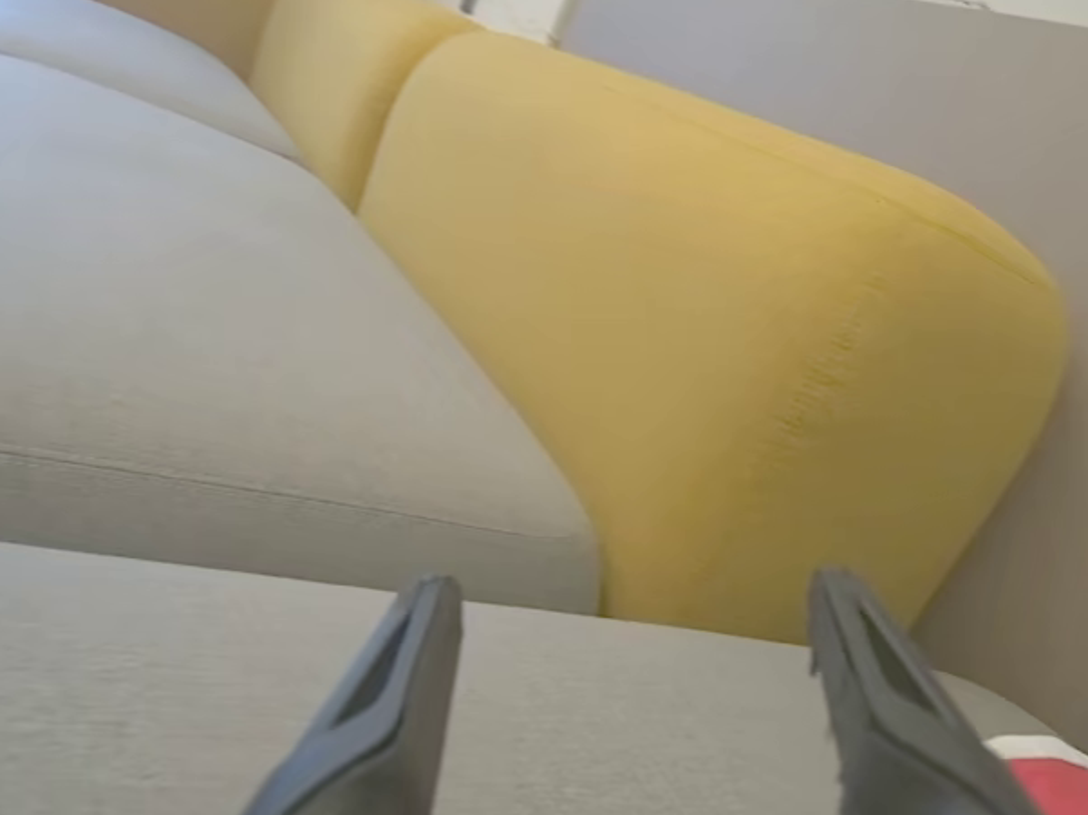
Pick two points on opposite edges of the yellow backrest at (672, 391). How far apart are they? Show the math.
Physical span ≈ 42.1 cm
Opposite edges: (604, 583), (768, 125)
Span in the image = √((768 - 604)² + (583 - 125)²) = 486 px
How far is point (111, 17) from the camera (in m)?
1.885
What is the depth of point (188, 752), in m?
0.267
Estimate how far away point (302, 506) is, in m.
0.538
